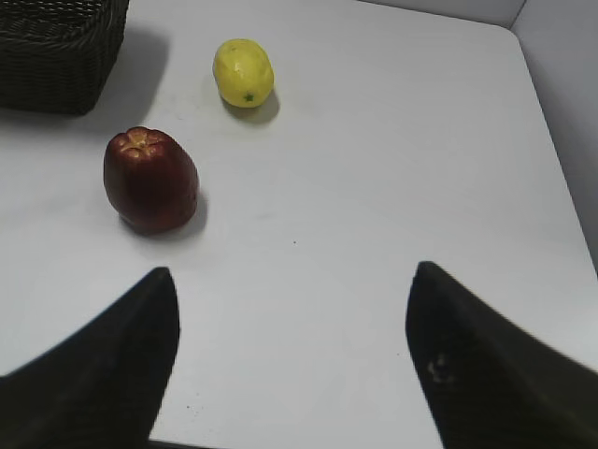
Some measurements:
**Question:** need distance the red apple at pixel (150, 181) to the lemon at pixel (244, 71)
[centimeters] Round it. Reply in plain English.
**Answer:** Going straight from the red apple at pixel (150, 181) to the lemon at pixel (244, 71) covers 17 centimeters.

**Question:** Please work out how wide the lemon at pixel (244, 71) is. [centimeters] Round it. Reply in plain English.
**Answer:** The lemon at pixel (244, 71) has a width of 6 centimeters.

**Question:** Of the red apple at pixel (150, 181) and the lemon at pixel (244, 71), which one is farther from the camera? Reply in plain English.
**Answer:** For the lemon at pixel (244, 71) versus the red apple at pixel (150, 181), the deeper object is the lemon.

